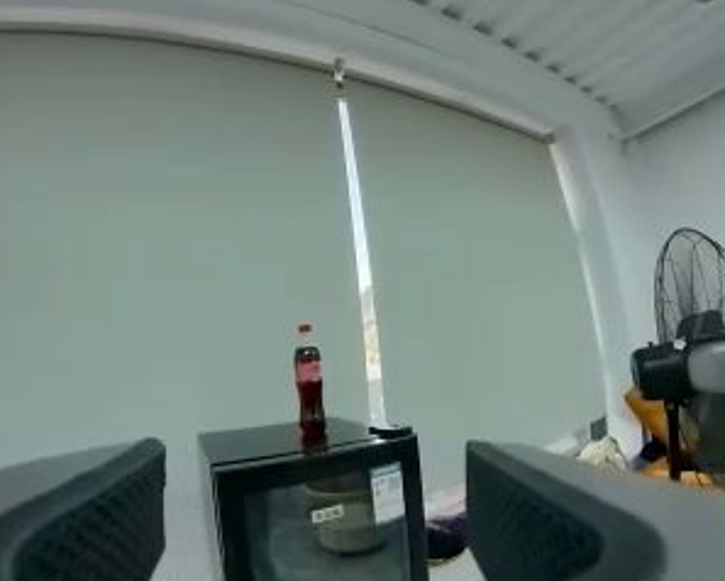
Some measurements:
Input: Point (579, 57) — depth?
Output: about 6.9 ft
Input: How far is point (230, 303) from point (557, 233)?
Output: about 6.7 ft
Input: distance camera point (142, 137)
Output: about 3.5 ft
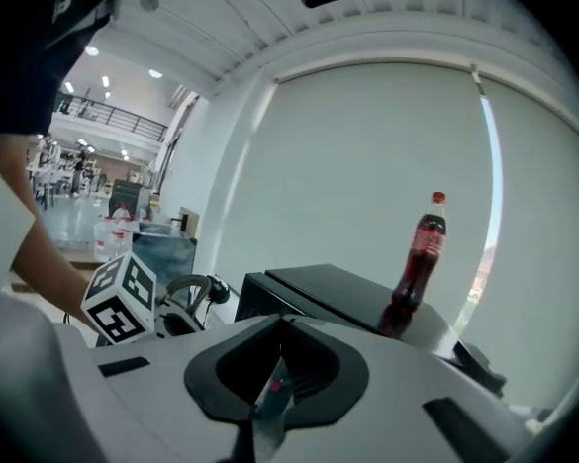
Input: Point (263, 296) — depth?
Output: about 0.6 ft
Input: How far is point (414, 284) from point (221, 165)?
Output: about 4.4 ft
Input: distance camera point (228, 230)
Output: about 4.0 ft
